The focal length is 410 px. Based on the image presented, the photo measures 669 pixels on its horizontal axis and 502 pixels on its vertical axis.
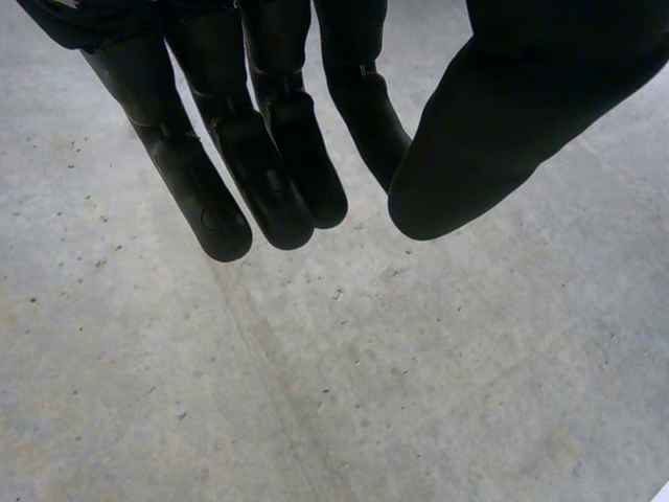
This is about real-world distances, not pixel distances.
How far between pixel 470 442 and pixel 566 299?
1.376 feet

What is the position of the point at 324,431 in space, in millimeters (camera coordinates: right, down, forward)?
(-17, 274, 634)

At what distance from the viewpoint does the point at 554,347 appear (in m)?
0.83

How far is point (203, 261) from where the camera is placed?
71.9 centimetres

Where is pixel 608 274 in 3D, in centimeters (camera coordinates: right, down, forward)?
(66.0, 4.8, 98.3)

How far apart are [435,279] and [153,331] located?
531 millimetres

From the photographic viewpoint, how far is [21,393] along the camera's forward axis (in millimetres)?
554

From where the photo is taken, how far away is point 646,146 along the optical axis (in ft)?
4.36

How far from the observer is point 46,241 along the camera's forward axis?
66.6 centimetres

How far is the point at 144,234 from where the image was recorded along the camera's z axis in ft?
2.35

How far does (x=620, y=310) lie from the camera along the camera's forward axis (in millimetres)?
934

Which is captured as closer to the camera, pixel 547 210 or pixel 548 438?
pixel 548 438

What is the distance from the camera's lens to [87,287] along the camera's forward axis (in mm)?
646

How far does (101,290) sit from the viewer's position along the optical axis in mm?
651

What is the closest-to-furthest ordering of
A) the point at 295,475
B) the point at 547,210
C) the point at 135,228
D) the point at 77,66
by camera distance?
1. the point at 295,475
2. the point at 135,228
3. the point at 77,66
4. the point at 547,210

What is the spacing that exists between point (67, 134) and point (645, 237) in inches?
54.79

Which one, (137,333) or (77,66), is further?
(77,66)

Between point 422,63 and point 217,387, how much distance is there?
106.4 cm

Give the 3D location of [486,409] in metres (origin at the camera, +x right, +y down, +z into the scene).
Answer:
(0.267, 0.274, 0.723)

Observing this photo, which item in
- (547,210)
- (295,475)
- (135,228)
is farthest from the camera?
(547,210)

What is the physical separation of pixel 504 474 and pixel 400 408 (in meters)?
0.20

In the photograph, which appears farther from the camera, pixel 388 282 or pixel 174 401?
pixel 388 282

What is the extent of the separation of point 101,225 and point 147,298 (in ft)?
0.53
